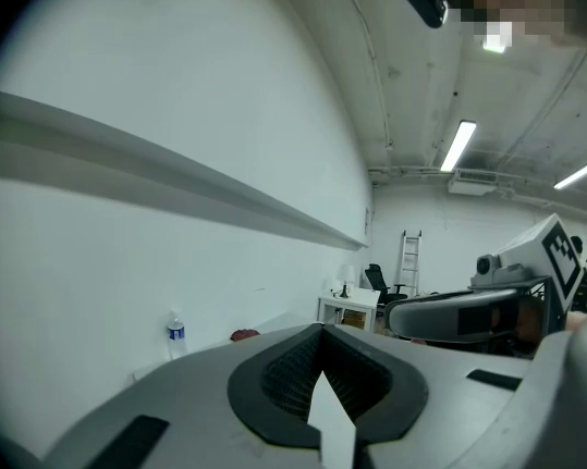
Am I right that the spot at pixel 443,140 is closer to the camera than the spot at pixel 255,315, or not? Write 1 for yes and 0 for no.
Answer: 0
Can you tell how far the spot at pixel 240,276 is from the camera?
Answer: 0.767 m
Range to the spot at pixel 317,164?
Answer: 1.079 m
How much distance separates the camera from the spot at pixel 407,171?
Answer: 2.775 m
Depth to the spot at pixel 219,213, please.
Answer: 0.665 m
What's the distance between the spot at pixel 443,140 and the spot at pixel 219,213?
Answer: 3.143 m
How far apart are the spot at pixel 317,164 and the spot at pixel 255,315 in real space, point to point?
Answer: 1.020 m
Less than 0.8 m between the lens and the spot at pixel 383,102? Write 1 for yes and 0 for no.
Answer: 0
